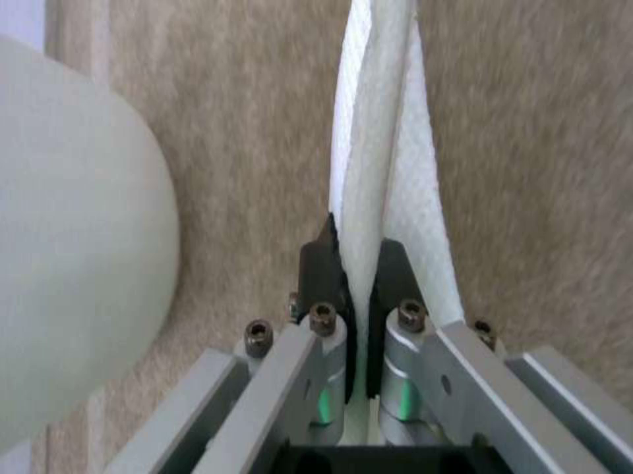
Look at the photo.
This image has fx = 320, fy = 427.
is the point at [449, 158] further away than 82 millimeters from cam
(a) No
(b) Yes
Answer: (b) Yes
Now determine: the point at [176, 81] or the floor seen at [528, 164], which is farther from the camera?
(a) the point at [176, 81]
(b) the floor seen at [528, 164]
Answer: (a) the point at [176, 81]
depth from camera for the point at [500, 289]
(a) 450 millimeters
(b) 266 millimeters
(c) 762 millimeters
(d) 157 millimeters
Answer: (d) 157 millimeters
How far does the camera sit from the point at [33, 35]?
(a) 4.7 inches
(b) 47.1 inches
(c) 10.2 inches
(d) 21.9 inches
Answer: (d) 21.9 inches
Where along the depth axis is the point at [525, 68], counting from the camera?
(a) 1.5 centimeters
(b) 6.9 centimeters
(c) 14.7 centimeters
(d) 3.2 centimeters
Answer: (c) 14.7 centimeters
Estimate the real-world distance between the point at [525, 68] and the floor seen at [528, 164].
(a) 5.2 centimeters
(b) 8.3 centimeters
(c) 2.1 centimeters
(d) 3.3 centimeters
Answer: (d) 3.3 centimeters
